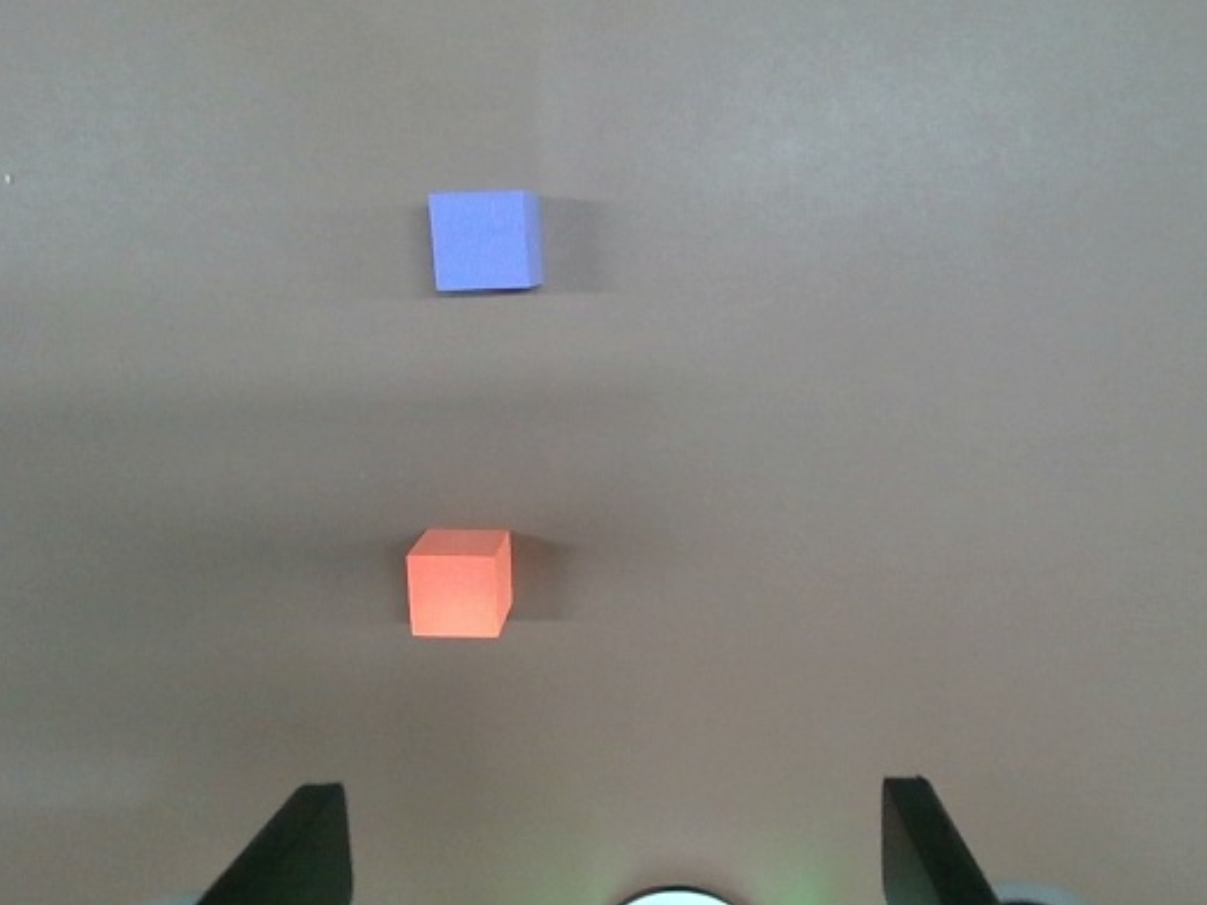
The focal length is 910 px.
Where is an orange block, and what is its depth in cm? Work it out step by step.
Position in the image: (460, 568)
Edges: (459, 531), (459, 636)
Size in the image = 636 - 531 = 105 px
Actual size ≈ 7.6 cm
Distance = focal length * actual size / size in the image = 910 * 7.6 / 105 = 65.9 cm
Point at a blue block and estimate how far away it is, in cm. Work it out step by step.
Position in the image: (486, 233)
Edges: (433, 243), (539, 239)
Size in the image = sqrt((539 - 433)^2 + (243 - 239)^2) = 106 px
Actual size ≈ 6.6 cm
Distance = focal length * actual size / size in the image = 910 * 6.6 / 106 = 56.7 cm
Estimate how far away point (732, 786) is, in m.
0.73
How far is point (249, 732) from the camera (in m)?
0.73
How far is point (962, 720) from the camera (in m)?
0.72
